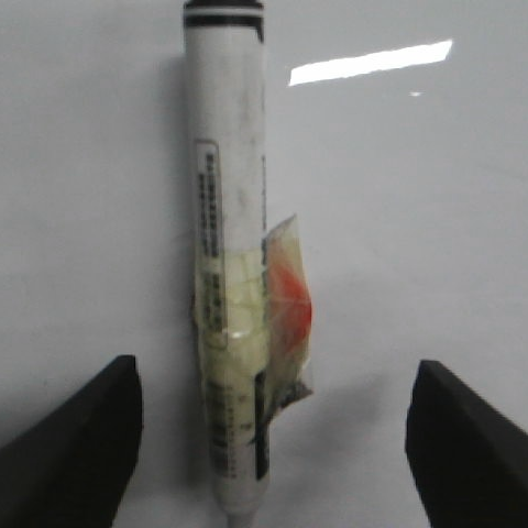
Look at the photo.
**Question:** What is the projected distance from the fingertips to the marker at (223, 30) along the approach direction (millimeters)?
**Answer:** About 7 mm, forward only.

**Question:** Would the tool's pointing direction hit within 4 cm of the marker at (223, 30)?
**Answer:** no

